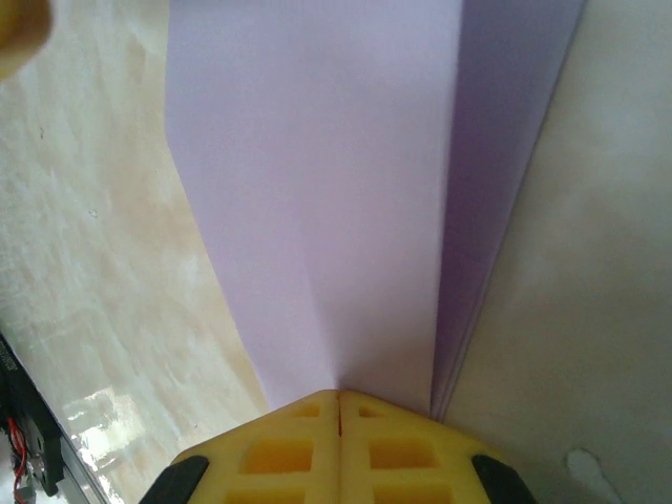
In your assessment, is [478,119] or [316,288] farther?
[316,288]

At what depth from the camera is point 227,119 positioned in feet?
0.329

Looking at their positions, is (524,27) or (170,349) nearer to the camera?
(524,27)

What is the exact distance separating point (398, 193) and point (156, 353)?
0.402 feet

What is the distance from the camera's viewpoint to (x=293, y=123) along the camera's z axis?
85 mm

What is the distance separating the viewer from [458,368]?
7.3 centimetres

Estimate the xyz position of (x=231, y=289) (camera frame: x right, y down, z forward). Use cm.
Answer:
(-2.9, 0.9, 11.4)

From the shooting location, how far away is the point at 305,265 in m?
0.092

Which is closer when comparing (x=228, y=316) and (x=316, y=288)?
(x=316, y=288)

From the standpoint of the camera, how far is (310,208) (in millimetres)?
87

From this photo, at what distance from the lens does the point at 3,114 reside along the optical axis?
0.219m

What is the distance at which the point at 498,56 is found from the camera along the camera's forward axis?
57 millimetres

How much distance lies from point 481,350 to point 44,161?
21.3cm

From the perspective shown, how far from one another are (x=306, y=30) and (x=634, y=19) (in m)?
0.053

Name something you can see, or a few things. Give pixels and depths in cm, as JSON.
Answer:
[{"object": "paper", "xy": [324, 189], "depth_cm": 8.3}]

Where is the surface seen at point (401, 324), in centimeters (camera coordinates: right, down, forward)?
(1.2, 1.3, 7.8)

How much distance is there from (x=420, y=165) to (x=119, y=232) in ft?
0.425

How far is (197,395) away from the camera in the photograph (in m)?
0.139
